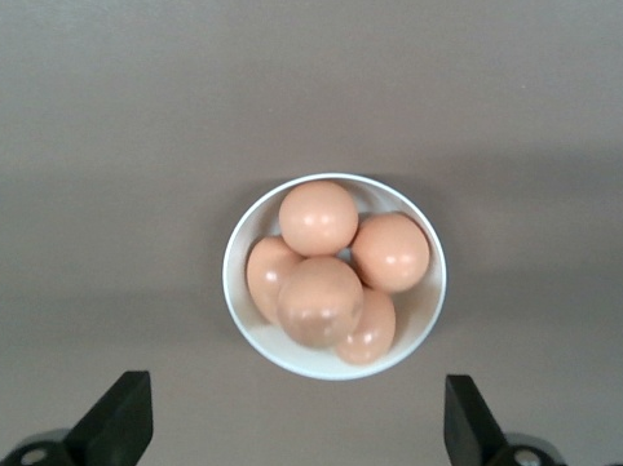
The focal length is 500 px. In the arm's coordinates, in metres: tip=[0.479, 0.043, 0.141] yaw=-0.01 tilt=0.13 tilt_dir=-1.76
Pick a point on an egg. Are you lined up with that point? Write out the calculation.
Egg: pixel (322, 292)
Spot straight below the gripper: (313, 294)
Gap right in the image ≈ 0.004 m
Gap up in the image ≈ 0.000 m
Image right, in the arm's axes = (cos(yaw), sin(yaw)) = (cos(-0.01), sin(-0.01)) = (1.000, -0.010)
Image up, in the arm's axes = (-sin(yaw), cos(yaw)) = (0.010, 1.000)
Move = gap right × image right + gap up × image up = 0.004 × (1.000, -0.010) + 0.000 × (0.010, 1.000) = (0.004, 0.000) m
Goal = tip + move = (0.479, 0.043) + (0.004, 0.000) = (0.483, 0.043) m
Length of the move = √(0.004² + 0.000²) = 0.004 m
Lined up (within 0.02 m)? 0.004 < 0.02, so yes
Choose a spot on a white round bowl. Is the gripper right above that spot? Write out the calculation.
White round bowl: pixel (419, 303)
Spot straight below the gripper: (313, 294)
Gap right in the image ≈ 0.056 m
Gap up in the image ≈ -0.026 m
Image right, in the arm's axes = (cos(yaw), sin(yaw)) = (cos(-0.01), sin(-0.01)) = (1.000, -0.010)
Image up, in the arm's axes = (-sin(yaw), cos(yaw)) = (0.010, 1.000)
Move = gap right × image right + gap up × image up = 0.056 × (1.000, -0.010) + (-0.026) × (0.010, 1.000) = (0.056, -0.027) m
Goal = tip + move = (0.479, 0.043) + (0.056, -0.027) = (0.535, 0.016) m
Length of the move = √(0.056² + (-0.027)²) = 0.062 m
Lined up (within 0.02 m)? 0.062 ≥ 0.02, so no
